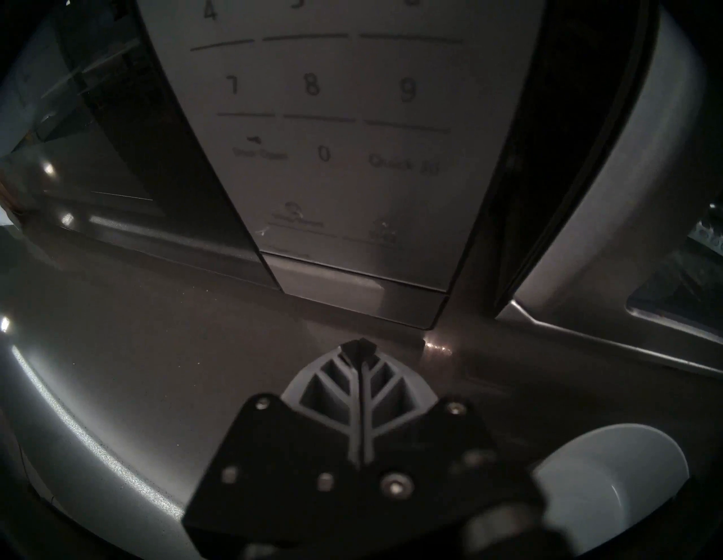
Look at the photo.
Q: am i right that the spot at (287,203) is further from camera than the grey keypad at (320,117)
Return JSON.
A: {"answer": true}
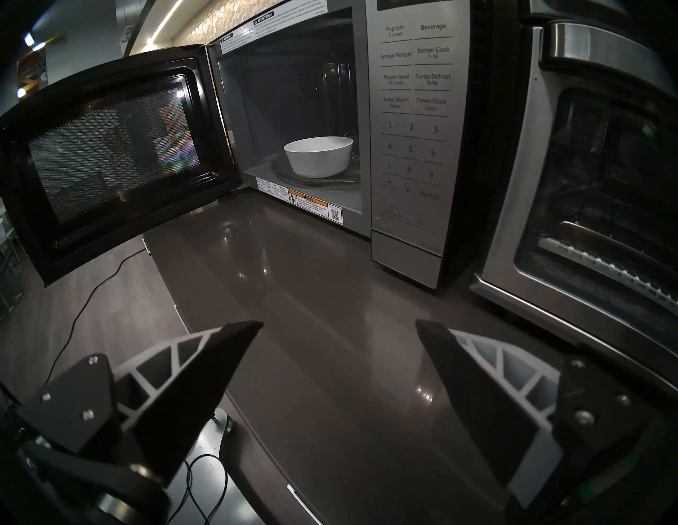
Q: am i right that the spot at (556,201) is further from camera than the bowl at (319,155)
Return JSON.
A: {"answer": false}
